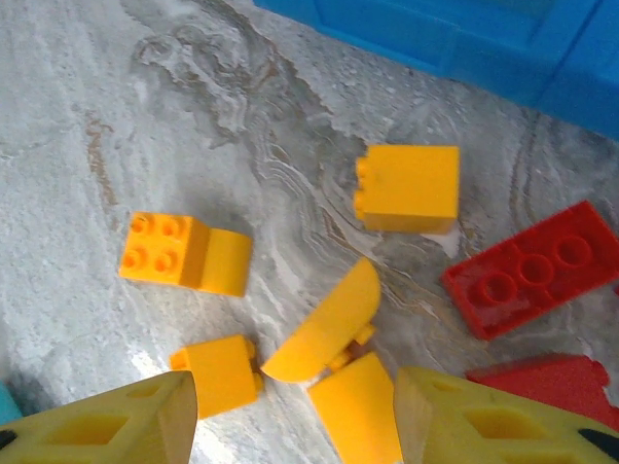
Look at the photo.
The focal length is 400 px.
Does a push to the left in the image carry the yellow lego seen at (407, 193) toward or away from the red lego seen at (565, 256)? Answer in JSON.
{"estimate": "away from"}
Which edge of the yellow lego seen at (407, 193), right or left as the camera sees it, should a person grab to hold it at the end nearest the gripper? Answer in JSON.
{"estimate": "left"}
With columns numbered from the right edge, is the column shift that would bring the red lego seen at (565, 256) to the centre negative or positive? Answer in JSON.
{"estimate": "positive"}
